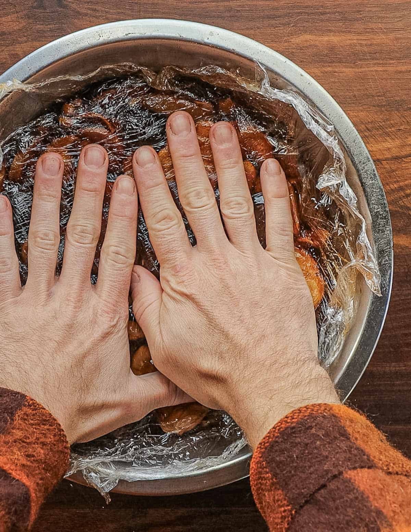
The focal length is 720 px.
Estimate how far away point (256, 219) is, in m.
0.448
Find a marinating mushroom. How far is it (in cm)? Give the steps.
Position in the image: (311, 275)
Edge pixels: (301, 249), (320, 301)
Size in pixels = √((320 - 301)² + (301 - 249)²) = 55 px
Actual size ≈ 3.5 cm
Distance = focal length × actual size / size in pixels = 720 × 3.5 / 55 = 45.8 cm
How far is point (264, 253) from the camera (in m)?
0.436
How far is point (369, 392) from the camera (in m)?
0.493
